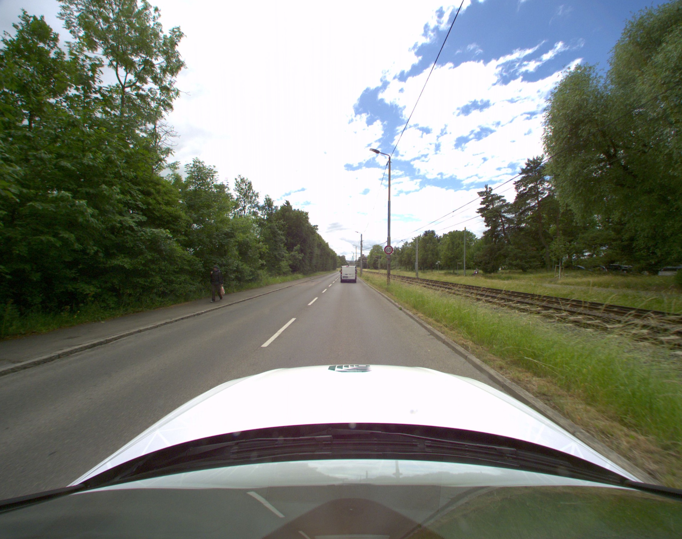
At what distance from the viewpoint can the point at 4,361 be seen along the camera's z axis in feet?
13.9

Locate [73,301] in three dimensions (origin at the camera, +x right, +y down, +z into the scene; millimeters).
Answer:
(-8297, 995, 7760)

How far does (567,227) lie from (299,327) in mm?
48004

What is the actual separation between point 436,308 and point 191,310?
8.71m

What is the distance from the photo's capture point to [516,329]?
3.87m

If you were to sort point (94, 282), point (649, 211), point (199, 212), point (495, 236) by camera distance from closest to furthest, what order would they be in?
point (94, 282) → point (199, 212) → point (649, 211) → point (495, 236)

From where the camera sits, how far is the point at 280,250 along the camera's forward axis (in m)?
31.6

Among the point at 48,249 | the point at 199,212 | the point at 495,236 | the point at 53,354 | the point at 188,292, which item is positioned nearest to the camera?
the point at 53,354

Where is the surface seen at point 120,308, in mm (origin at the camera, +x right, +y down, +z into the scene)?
(-7440, 1302, 8422)

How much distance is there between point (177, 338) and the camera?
586 centimetres

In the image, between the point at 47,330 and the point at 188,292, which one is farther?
the point at 188,292

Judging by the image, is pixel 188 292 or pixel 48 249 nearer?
pixel 48 249

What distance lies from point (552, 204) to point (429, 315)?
3837cm

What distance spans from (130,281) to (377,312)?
8567 mm

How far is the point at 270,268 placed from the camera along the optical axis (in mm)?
31255

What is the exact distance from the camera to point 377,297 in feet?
46.1

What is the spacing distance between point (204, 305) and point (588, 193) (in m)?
24.6

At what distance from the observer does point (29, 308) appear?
20.7 feet

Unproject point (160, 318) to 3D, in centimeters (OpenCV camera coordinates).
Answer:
(-582, 157, 803)

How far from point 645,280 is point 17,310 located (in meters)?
31.3

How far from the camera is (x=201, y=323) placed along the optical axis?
24.7ft

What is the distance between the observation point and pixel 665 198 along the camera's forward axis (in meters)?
15.7

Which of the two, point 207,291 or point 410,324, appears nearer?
point 410,324
